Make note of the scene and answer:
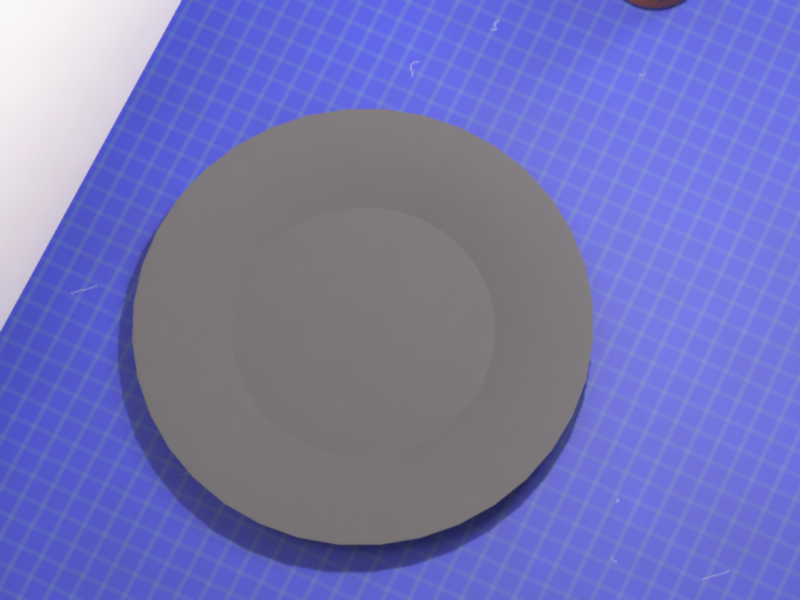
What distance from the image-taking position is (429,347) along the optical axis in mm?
1661

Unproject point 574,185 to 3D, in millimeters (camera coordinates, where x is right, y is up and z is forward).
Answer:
(90, 59, 1692)

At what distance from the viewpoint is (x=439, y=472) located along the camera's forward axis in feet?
5.353

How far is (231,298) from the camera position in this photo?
1671 mm

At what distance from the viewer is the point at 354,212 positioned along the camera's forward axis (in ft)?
5.532

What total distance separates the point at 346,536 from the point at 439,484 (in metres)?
0.054

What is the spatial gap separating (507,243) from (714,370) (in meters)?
0.123

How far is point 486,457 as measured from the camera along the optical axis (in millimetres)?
1632

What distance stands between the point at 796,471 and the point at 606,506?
0.318 feet

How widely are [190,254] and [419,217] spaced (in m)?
0.119

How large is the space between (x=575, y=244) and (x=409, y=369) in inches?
4.16

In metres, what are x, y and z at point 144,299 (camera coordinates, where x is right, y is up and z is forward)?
(-0.129, 0.000, 1.660)

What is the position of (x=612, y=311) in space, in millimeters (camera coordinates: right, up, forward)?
(108, -6, 1668)

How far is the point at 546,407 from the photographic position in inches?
64.46

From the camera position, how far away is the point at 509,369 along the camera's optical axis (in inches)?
65.02

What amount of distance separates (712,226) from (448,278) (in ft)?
0.455

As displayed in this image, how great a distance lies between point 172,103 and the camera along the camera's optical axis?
171.4 cm

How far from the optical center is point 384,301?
1.669 metres
